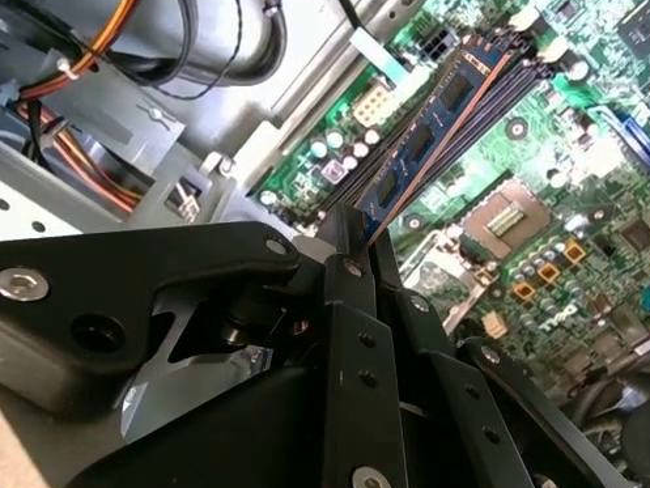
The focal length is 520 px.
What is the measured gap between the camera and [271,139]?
11.17 inches

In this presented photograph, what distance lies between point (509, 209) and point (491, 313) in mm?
75

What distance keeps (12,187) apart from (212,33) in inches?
6.35

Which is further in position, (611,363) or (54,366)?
(611,363)

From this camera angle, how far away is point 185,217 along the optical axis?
26.8 centimetres

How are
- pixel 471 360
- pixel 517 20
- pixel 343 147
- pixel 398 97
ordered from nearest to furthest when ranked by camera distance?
pixel 471 360
pixel 517 20
pixel 398 97
pixel 343 147

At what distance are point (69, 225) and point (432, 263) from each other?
0.220m

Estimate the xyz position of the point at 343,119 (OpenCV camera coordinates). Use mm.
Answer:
(10, -65, 270)

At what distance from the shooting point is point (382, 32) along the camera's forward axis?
0.257 metres

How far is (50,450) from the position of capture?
0.198 ft

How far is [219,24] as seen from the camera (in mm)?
263

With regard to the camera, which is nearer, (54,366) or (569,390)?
(54,366)

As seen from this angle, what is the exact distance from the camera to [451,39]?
0.240m

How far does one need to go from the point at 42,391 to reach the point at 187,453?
19mm

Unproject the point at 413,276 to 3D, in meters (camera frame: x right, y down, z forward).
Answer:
(0.054, 0.020, 0.313)

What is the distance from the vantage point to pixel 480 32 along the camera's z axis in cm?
24.7

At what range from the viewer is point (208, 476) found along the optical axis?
6.1cm

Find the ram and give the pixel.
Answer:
[429, 147]
